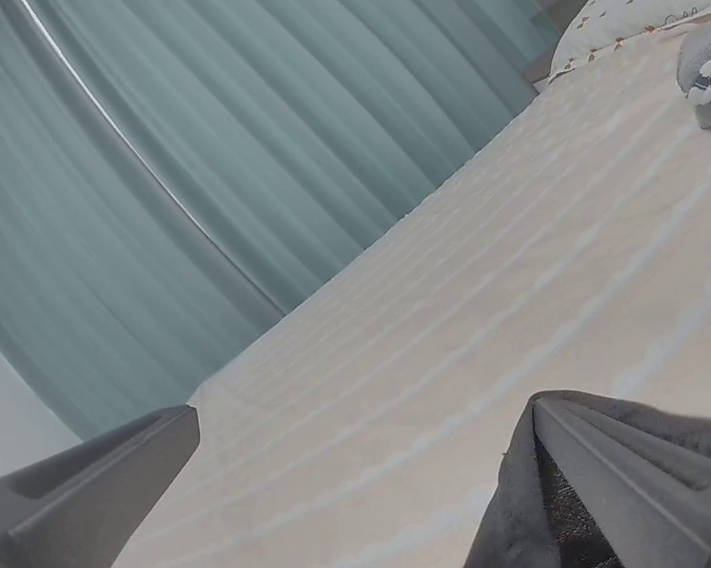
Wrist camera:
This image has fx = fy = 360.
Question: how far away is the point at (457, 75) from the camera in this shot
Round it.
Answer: 119 cm

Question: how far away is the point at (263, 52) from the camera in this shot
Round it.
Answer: 116 cm

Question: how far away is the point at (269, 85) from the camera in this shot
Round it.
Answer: 121 cm

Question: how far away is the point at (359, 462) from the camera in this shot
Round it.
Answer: 33 cm

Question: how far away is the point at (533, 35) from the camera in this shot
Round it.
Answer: 116 cm

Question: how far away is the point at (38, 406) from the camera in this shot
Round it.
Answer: 175 cm

